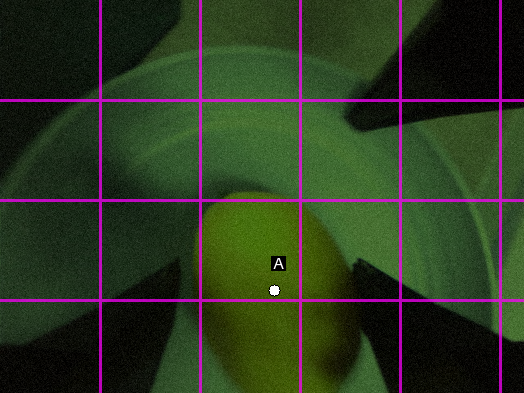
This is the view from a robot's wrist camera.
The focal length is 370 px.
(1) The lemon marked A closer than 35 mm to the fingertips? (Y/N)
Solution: Y
